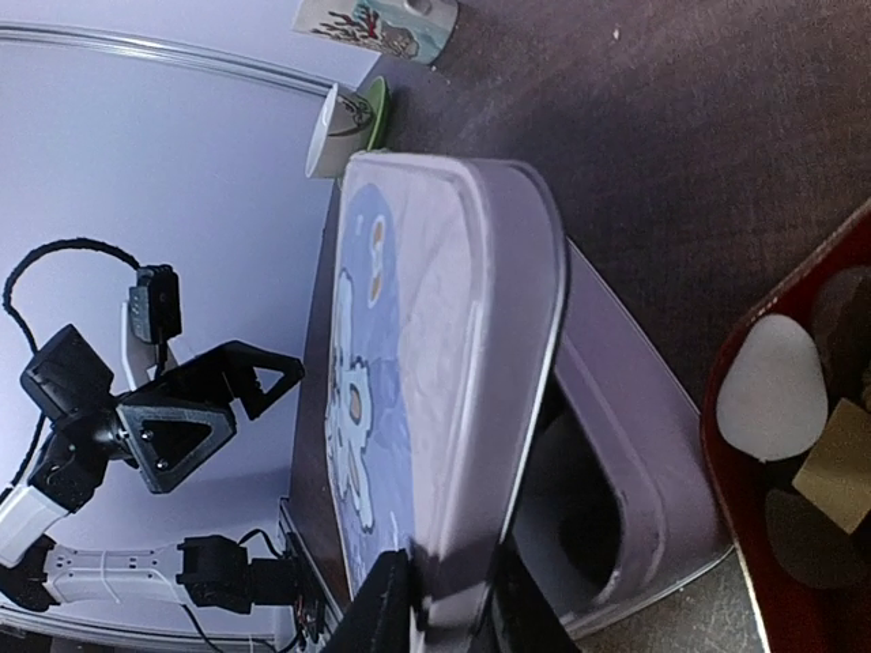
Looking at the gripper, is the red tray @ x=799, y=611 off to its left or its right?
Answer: Right
